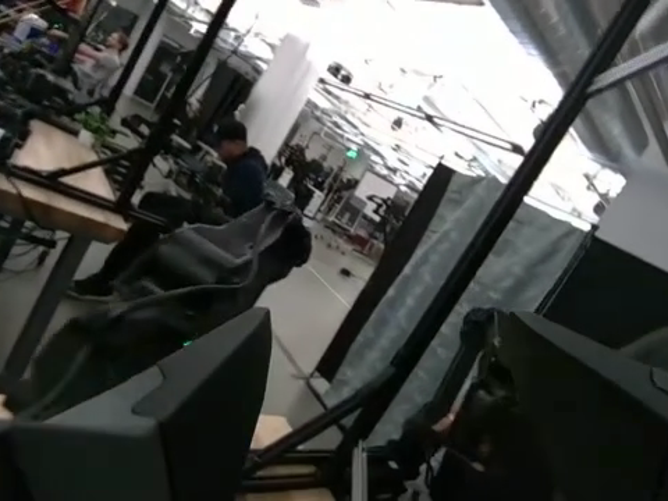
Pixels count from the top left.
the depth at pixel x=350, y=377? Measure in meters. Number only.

2.88

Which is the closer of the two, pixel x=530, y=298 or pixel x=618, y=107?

pixel x=530, y=298

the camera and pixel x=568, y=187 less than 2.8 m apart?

no

